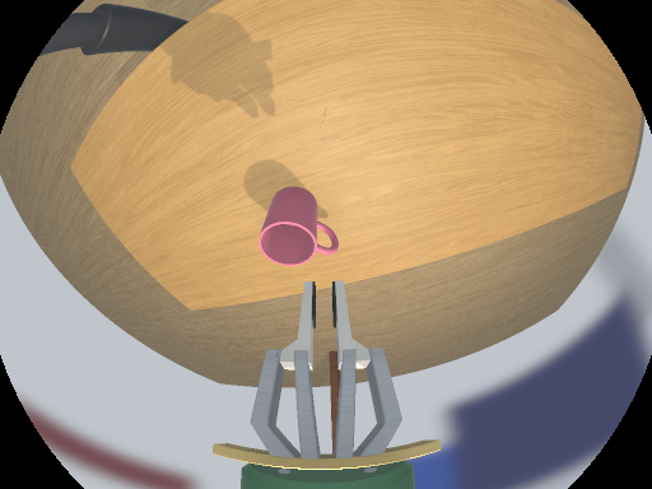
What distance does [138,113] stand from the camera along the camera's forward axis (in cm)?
18.4

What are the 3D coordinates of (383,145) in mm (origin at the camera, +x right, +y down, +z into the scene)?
(75, -128, 251)

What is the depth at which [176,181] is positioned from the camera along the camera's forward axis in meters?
0.268

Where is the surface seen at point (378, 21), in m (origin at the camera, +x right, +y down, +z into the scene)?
(0.060, -0.252, 0.141)

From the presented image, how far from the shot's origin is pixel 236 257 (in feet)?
1.246

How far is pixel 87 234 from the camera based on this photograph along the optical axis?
41.58 inches

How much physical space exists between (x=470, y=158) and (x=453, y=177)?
0.138 ft

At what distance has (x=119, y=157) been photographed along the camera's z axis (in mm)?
220

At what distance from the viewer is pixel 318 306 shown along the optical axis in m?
1.627

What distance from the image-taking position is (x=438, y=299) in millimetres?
1663

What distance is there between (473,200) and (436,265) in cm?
119.0

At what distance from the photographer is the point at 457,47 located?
0.149 meters

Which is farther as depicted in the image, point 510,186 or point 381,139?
point 510,186

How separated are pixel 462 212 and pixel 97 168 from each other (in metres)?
0.690

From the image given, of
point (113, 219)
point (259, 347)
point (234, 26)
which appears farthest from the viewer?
point (259, 347)

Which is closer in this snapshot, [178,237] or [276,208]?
[276,208]

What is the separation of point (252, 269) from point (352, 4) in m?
0.452
